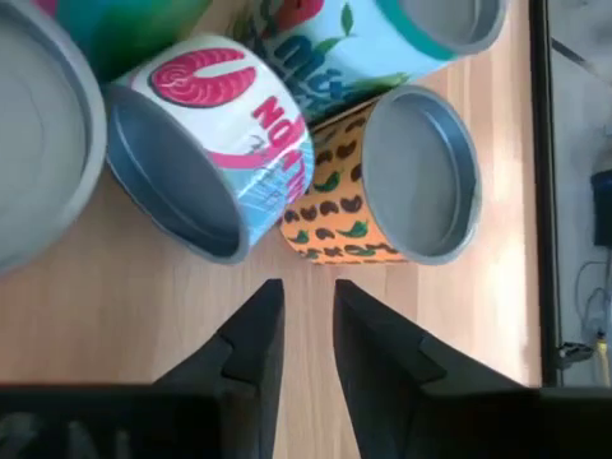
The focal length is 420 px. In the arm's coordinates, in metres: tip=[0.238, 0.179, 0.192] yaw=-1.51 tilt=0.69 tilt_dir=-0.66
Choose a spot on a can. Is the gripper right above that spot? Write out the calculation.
Can: pixel (389, 209)
Spot straight below the gripper: (225, 295)
Error right in the image: about 0.040 m
Error up in the image: about 0.031 m
Image right, in the arm's axes = (cos(yaw), sin(yaw)) = (cos(-1.51), sin(-1.51)) = (0.061, -0.998)
Image up, in the arm's axes = (-sin(yaw), cos(yaw)) = (0.998, 0.061)
Move = error right * image right + error up * image up = 0.040 * (0.061, -0.998) + 0.031 * (0.998, 0.061) = (0.033, -0.038) m
Target = tip + move = (0.238, 0.179) + (0.033, -0.038) = (0.271, 0.141) m
Distance to move = sqrt(0.033^2 + (-0.038)^2) = 0.050 m
Lined up (within 0.02 m)? 0.050 >= 0.02, so no
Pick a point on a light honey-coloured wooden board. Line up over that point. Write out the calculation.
Light honey-coloured wooden board: pixel (109, 310)
Spot straight below the gripper: (225, 295)
Error right in the image: about -0.043 m
Error up in the image: about -0.004 m
Image right, in the arm's axes = (cos(yaw), sin(yaw)) = (cos(-1.51), sin(-1.51)) = (0.061, -0.998)
Image up, in the arm's axes = (-sin(yaw), cos(yaw)) = (0.998, 0.061)
Move = error right * image right + error up * image up = -0.043 * (0.061, -0.998) + (-0.004) * (0.998, 0.061) = (-0.007, 0.043) m
Target = tip + move = (0.238, 0.179) + (-0.007, 0.043) = (0.231, 0.222) m
Distance to move = sqrt((-0.007)^2 + 0.043^2) = 0.044 m
Lined up before moving (within 0.02 m)? 0.044 >= 0.02, so no
